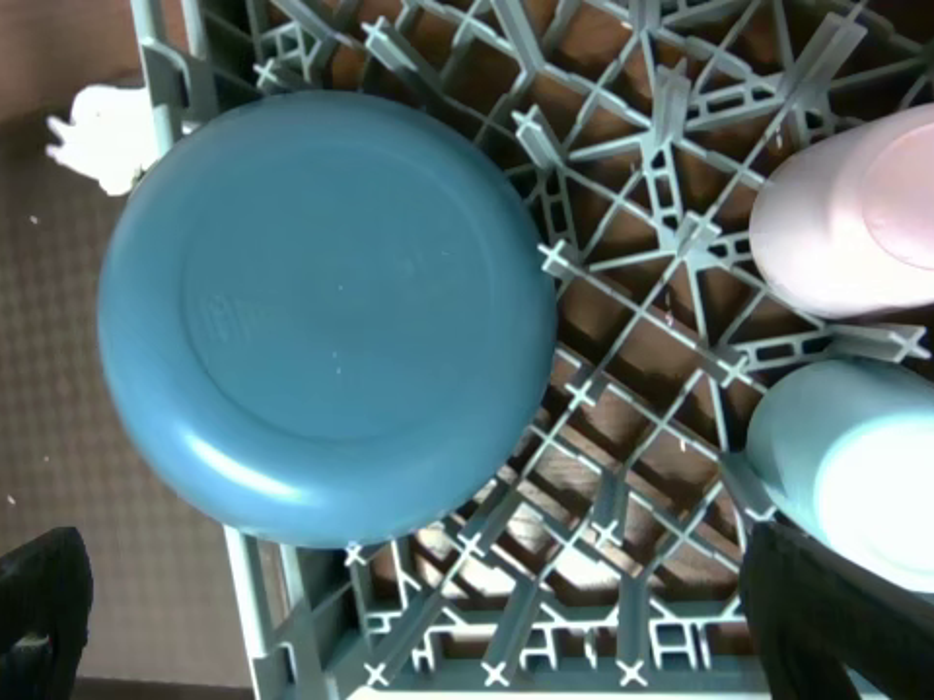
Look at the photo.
What's the planar correction from the current tool axis to the pink cup?
In the wrist camera view, aligning the jaws with the pink cup takes a move of 14.3 cm to the right and 2.9 cm up.
Is the blue plate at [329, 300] less than 30 cm from the gripper's fingertips? (Y/N)
Y.
How much more must the gripper move forward for its fingers to be level with the pink cup?
Only counting the approach direction, the pink cup is forward of the fingertip plane by 11.6 cm.
